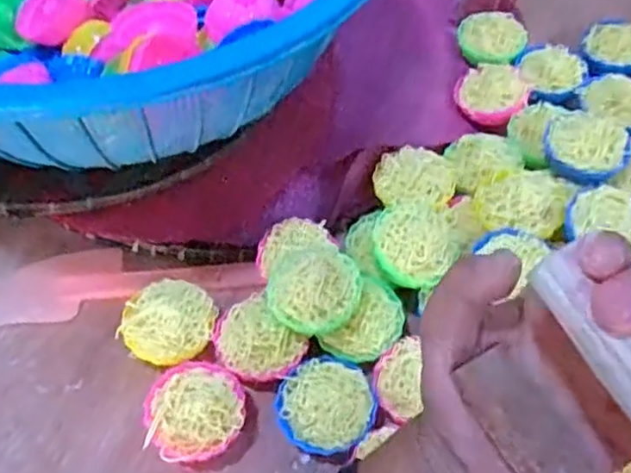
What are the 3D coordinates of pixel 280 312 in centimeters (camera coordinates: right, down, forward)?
(-2.2, 4.8, 41.0)

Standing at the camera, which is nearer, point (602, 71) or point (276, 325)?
point (276, 325)

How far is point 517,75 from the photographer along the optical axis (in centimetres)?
54.2

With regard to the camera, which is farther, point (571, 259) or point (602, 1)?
point (602, 1)

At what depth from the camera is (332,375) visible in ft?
1.352

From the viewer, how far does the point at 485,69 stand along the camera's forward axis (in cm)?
54.9

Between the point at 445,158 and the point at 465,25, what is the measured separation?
0.163m

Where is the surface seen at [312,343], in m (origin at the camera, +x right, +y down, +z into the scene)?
(-0.002, 0.070, 0.426)

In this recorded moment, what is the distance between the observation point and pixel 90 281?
1.566 feet

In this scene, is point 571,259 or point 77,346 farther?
point 77,346

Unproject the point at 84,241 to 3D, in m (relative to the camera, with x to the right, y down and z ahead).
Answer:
(-0.175, 0.004, 0.492)

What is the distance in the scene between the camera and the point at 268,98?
0.431 m

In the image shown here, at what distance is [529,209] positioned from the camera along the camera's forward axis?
44.0 centimetres

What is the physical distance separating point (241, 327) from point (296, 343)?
3.8cm

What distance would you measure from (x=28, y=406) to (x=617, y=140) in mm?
446

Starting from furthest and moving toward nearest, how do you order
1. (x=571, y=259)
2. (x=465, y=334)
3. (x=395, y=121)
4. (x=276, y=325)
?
(x=395, y=121), (x=276, y=325), (x=465, y=334), (x=571, y=259)

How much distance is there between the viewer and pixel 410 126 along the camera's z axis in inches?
20.60

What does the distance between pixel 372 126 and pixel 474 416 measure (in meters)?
0.305

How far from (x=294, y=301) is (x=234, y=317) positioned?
5.1 centimetres

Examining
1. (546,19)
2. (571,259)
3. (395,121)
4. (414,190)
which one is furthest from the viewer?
(546,19)

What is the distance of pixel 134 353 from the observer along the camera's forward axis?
0.422 meters

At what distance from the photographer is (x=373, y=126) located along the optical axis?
52.0 centimetres

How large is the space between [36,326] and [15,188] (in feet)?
0.352
